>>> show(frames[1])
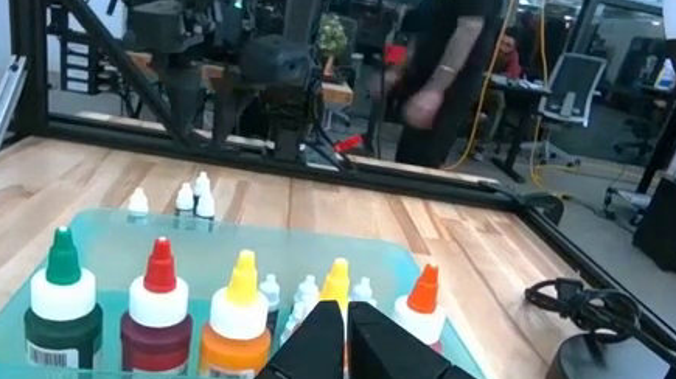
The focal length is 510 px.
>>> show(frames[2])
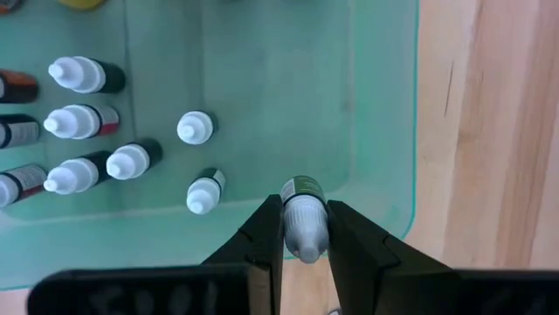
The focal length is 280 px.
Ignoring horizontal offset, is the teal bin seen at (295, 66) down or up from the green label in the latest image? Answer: up
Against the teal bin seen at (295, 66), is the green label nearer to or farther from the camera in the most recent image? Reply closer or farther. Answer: closer
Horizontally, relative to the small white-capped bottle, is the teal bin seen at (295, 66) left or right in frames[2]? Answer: right
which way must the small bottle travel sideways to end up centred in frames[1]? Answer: right
